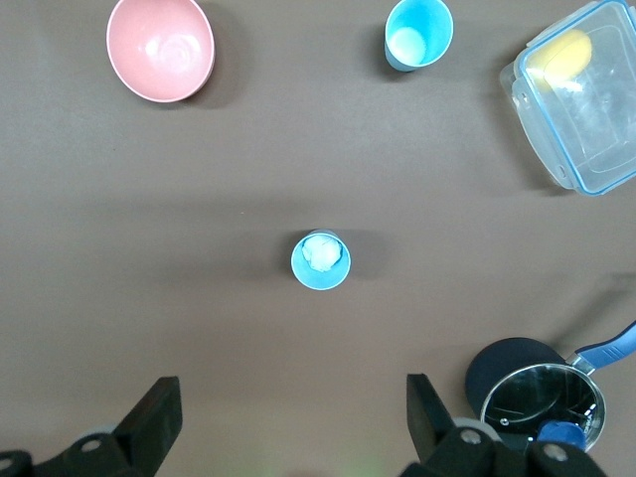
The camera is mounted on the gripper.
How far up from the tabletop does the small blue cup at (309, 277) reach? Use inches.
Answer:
It's 1.8 in tall.
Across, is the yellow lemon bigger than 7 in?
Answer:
nope
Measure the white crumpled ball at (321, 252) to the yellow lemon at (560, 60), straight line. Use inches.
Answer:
~15.3 in
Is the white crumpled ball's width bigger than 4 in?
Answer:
nope
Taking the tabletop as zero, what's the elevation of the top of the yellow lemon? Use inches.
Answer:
It reaches 2.5 in.
